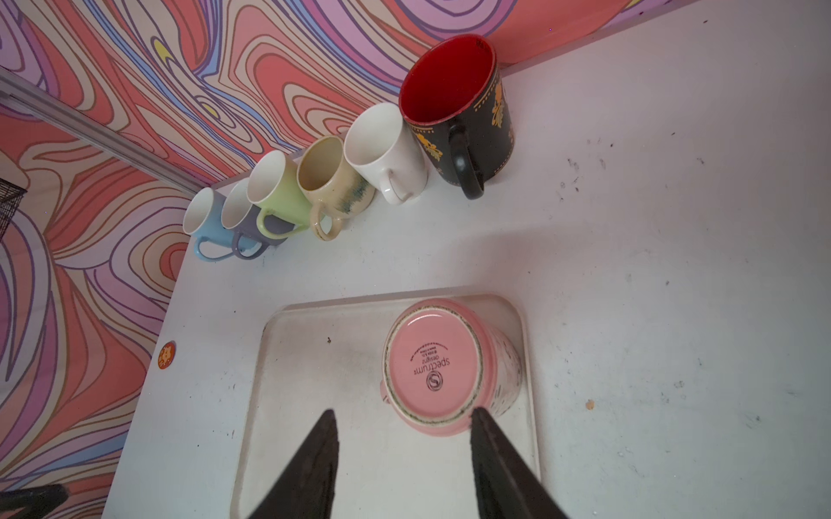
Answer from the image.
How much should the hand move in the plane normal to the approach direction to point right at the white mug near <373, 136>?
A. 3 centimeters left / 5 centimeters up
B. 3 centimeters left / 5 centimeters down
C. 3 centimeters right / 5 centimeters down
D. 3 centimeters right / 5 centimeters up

A

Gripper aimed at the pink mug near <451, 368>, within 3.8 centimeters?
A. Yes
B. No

B

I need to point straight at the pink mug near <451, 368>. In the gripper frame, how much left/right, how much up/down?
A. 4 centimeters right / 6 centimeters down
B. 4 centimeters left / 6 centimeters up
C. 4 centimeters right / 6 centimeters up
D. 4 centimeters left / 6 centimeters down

A

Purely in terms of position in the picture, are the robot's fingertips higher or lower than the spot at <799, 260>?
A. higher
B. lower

B

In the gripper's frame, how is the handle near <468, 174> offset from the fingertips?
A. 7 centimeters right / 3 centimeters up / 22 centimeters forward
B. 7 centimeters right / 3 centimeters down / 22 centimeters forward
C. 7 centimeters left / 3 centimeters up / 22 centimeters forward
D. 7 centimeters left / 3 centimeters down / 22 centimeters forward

A

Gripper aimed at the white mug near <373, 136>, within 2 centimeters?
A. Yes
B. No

B

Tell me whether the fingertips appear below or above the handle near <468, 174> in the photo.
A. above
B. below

B

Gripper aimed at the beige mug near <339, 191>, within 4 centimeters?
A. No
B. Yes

A

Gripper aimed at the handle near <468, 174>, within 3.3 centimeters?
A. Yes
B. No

B

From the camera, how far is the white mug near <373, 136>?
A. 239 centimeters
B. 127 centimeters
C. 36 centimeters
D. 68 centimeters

C

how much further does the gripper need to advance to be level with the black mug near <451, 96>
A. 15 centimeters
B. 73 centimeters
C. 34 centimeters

C

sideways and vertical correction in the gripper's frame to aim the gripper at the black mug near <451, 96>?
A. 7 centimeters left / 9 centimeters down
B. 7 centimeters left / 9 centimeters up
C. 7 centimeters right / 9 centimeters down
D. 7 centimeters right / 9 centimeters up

D

